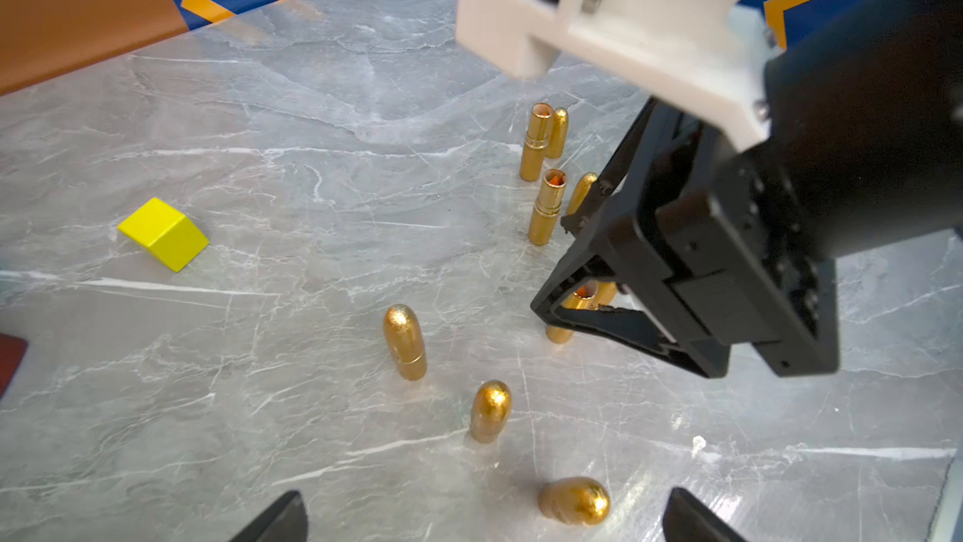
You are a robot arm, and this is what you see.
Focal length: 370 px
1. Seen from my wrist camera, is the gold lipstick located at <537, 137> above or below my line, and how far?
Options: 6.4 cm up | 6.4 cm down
6.4 cm up
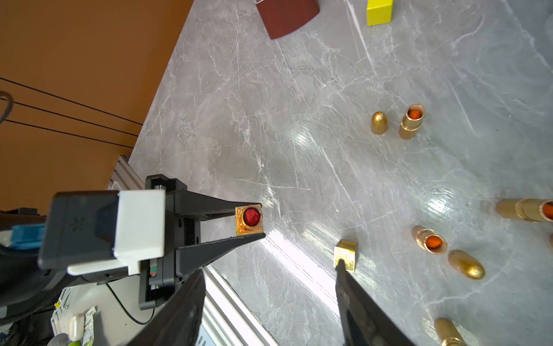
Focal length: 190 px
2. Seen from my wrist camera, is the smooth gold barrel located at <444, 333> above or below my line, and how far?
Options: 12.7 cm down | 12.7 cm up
12.7 cm down
